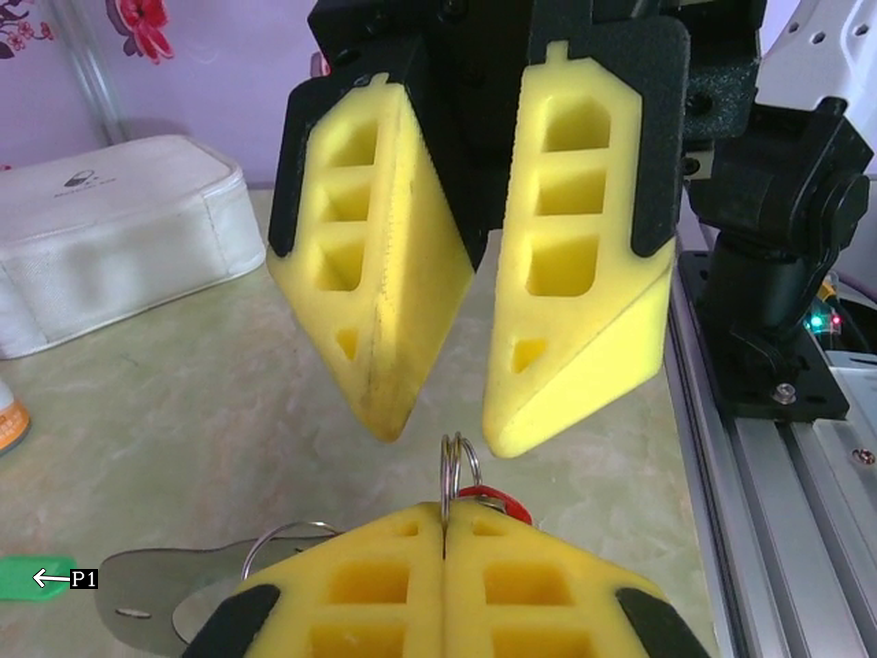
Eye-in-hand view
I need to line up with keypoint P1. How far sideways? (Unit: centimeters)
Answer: 20.4 left
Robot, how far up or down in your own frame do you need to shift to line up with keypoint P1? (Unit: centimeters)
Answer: 16.6 down
